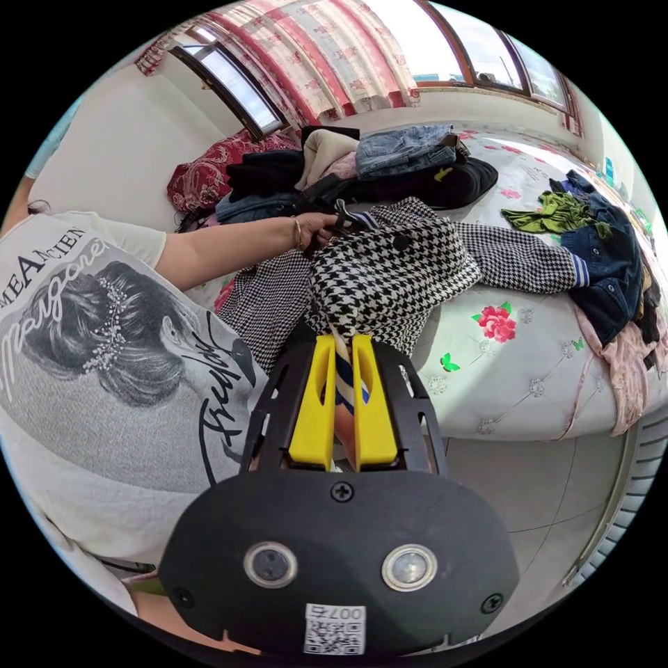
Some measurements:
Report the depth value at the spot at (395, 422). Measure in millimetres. Close to 69mm.
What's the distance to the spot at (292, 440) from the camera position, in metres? It's roughly 0.064m from the lens.
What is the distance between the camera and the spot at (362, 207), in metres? Roughly 0.653m.
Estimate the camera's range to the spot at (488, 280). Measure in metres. The spot at (488, 280) sits about 0.324m away.
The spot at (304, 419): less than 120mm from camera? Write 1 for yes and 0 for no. 1
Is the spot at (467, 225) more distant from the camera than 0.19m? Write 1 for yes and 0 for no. 1
